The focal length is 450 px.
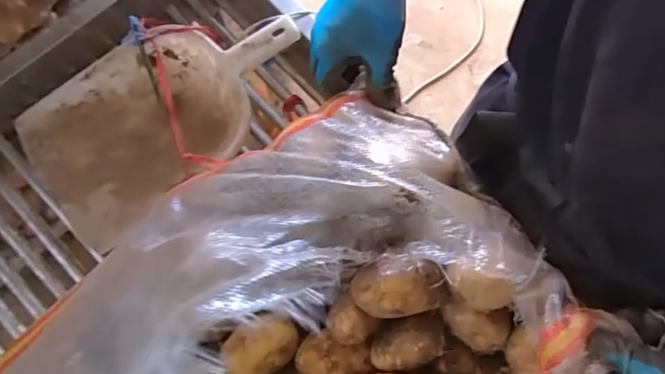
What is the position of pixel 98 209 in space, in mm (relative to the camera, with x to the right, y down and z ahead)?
(-266, 26, 521)

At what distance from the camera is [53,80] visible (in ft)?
1.918

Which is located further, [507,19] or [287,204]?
[507,19]

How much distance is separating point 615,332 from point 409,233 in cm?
18.5

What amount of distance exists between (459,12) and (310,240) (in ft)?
5.110

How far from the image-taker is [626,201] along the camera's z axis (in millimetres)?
285

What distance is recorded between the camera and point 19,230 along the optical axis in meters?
0.540

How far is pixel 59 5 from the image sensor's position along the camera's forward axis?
2.892ft

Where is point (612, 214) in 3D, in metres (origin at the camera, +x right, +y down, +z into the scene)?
(0.198, 0.019, 0.307)

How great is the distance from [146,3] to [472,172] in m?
0.458

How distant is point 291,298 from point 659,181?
0.247m

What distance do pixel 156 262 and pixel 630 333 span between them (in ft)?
1.310

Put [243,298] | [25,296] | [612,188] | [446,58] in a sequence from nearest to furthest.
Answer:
[612,188]
[243,298]
[25,296]
[446,58]

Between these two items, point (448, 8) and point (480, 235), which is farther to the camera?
point (448, 8)

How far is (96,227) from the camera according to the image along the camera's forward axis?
1.699 feet

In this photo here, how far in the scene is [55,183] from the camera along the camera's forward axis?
52.6 cm

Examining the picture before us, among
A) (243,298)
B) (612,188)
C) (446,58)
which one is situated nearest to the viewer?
(612,188)

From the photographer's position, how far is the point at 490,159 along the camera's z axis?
1.449 feet

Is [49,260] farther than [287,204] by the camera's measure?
Yes

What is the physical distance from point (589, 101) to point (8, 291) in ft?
1.965

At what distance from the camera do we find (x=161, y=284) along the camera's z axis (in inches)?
14.81

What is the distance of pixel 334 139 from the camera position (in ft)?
1.324

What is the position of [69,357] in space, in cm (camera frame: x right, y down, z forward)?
(-22.5, 14.7, 38.9)
